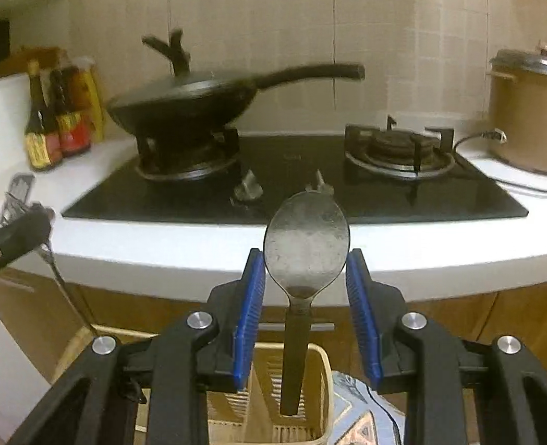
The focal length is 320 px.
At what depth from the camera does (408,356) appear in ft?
0.227

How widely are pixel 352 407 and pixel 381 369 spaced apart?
27.5 cm

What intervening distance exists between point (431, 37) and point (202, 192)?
712 mm

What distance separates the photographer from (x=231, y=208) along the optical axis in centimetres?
44.4

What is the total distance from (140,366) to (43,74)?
2.860ft

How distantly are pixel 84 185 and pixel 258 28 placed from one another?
0.570 meters

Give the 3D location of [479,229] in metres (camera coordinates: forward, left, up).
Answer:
(0.356, -0.265, -0.016)

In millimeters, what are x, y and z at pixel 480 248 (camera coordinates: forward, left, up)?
(323, -242, -37)

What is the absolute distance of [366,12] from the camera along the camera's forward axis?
2.205 ft

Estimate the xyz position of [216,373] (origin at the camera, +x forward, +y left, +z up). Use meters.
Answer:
(0.069, 0.014, -0.036)

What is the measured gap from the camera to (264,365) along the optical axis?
20.7 cm

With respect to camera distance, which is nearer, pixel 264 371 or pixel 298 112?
pixel 264 371

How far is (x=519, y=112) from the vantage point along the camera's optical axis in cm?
48.2

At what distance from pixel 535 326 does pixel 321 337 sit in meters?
0.377

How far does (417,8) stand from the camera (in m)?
0.642

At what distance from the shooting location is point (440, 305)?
362 mm

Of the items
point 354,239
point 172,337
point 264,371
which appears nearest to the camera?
point 172,337

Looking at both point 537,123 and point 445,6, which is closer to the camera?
point 537,123

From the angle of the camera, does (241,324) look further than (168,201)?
No

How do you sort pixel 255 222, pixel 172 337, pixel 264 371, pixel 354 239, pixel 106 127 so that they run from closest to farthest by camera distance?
pixel 172 337 → pixel 264 371 → pixel 354 239 → pixel 255 222 → pixel 106 127

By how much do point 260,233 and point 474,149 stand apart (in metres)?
0.563

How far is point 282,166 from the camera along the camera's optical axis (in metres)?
0.576

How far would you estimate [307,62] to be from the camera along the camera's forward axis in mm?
758
